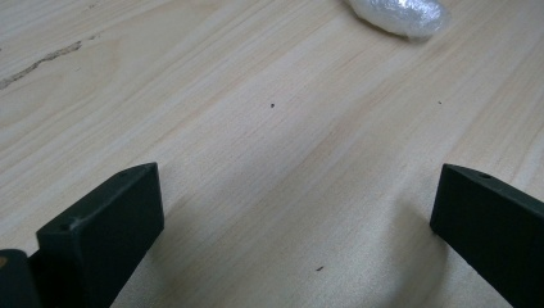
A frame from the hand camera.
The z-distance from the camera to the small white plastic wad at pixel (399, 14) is 5 in.
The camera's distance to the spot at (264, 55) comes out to 5 in.
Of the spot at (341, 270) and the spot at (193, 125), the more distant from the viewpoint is the spot at (193, 125).
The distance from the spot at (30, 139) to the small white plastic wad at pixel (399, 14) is 7 in.
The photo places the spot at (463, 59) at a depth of 5 in.
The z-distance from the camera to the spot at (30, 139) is 4 in.
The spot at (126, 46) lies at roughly 5 in from the camera.
